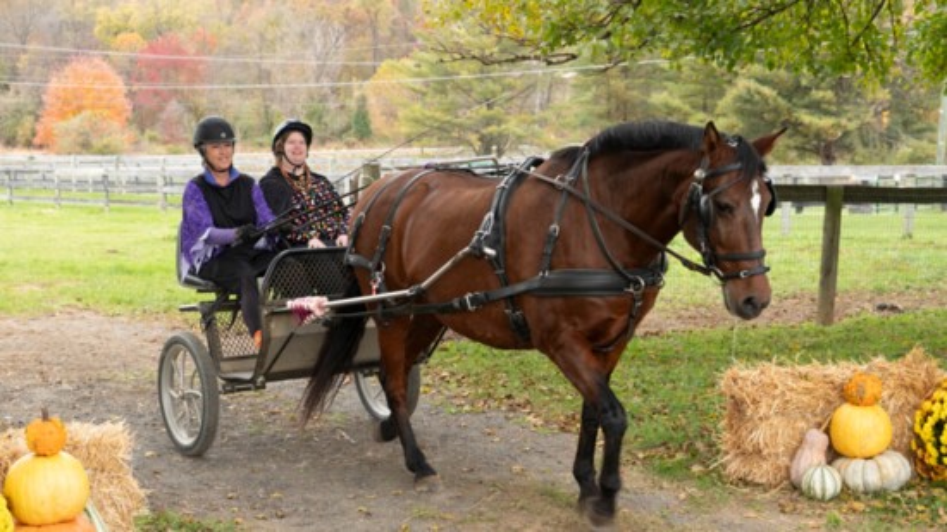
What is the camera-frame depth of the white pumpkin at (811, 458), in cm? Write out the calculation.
Edges: (823, 431), (796, 487)
Actual span across the view ~ 35.9 cm
Span in the image = sqrt((823 - 796)**2 + (487 - 431)**2) = 62 px
Focal length ~ 970 px
Distance = focal length * actual span / span in the image = 970 * 35.9 / 62 = 561.7 cm
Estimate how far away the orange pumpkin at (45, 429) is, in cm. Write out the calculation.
Edges: (44, 409), (44, 456)
Actual span across the view ~ 18.9 cm
Span in the image = 456 - 409 = 47 px
Distance = focal length * actual span / span in the image = 970 * 18.9 / 47 = 390.1 cm
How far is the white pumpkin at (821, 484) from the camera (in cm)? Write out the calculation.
Edges: (800, 484), (842, 484)
Actual span across the view ~ 23.8 cm
Span in the image = 842 - 800 = 42 px
Distance = focal length * actual span / span in the image = 970 * 23.8 / 42 = 549.7 cm
